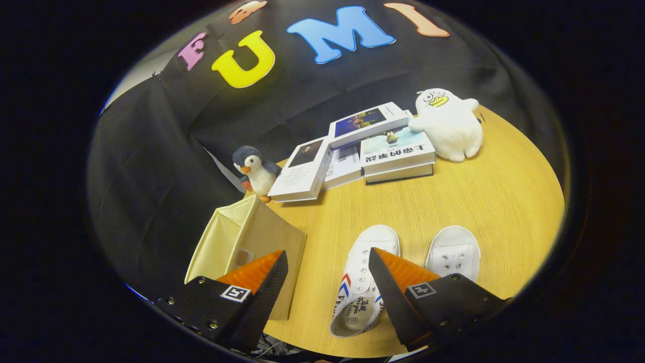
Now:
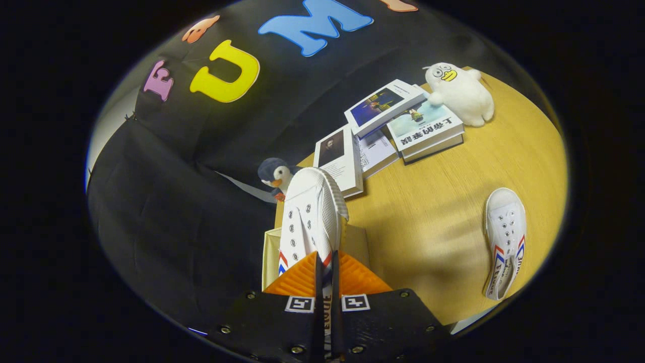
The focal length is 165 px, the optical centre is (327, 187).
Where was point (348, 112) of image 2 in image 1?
[334, 123]
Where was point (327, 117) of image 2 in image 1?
[317, 125]
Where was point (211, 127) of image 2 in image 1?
[214, 106]
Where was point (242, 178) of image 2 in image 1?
[222, 159]
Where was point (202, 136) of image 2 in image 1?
[203, 112]
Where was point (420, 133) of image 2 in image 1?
[387, 154]
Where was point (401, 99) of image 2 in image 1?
[383, 119]
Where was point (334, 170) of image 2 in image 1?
[299, 172]
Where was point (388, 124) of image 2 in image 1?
[362, 141]
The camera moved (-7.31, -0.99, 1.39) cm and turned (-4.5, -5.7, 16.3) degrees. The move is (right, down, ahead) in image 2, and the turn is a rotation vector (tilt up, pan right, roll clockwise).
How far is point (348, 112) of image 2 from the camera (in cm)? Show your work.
Match in image 1: (334, 123)
Lens distortion: too large to triangulate
Estimated depth ≈ 50.8 cm
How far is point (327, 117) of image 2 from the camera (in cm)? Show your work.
Match in image 1: (317, 125)
Lens distortion: too large to triangulate
Estimated depth ≈ 68.9 cm
